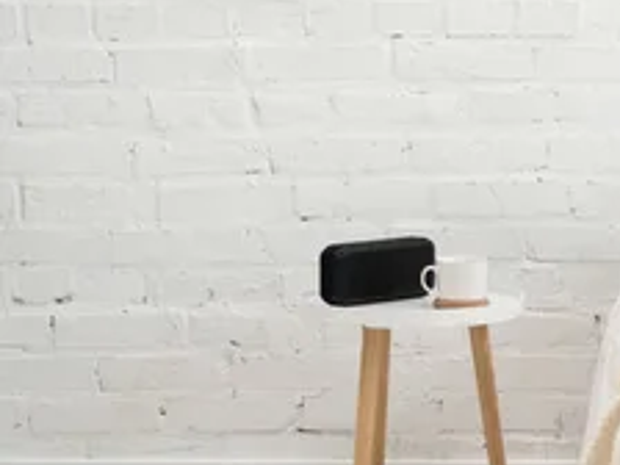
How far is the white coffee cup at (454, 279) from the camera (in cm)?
342.2
